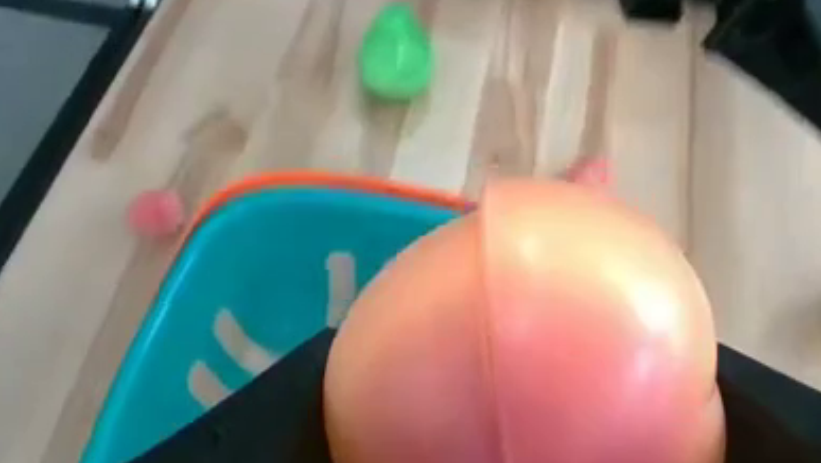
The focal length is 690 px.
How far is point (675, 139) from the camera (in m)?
0.456
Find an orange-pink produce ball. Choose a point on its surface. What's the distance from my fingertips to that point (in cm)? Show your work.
Where the fingertips would meet: pixel (530, 362), depth ≈ 10.9 cm
Orange-pink produce ball: pixel (522, 413), depth ≈ 7.3 cm
Forward = object depth - fingertip depth = 7.3 - 10.9 = -3.6 cm
Right of the fingertips ≈ -0.4 cm
Down from the fingertips ≈ -0.1 cm
Total distance = √(forward² + right² + down²) = √((-3.6)² + (-0.4)² + (-0.1)²) = 3.6 cm
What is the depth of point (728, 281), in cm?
40.5
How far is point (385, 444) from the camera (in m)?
0.077
